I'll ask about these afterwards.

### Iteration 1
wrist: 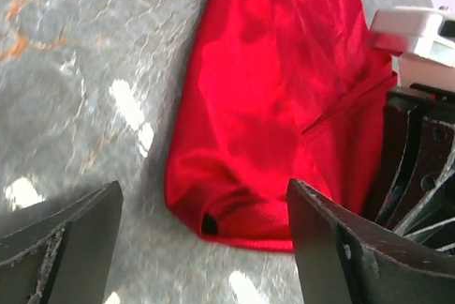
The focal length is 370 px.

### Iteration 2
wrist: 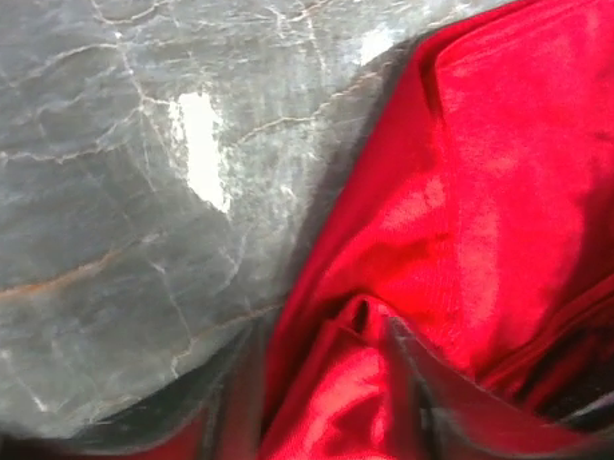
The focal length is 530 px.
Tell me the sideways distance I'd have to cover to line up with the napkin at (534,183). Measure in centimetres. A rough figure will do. right: 8 cm
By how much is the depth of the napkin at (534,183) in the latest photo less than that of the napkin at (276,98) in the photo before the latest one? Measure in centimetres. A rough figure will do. 3 cm
